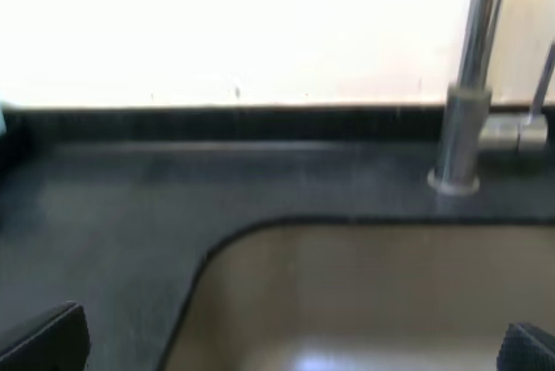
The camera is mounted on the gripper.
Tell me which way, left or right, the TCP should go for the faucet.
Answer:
right
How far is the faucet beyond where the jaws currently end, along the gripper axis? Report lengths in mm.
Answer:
283 millimetres
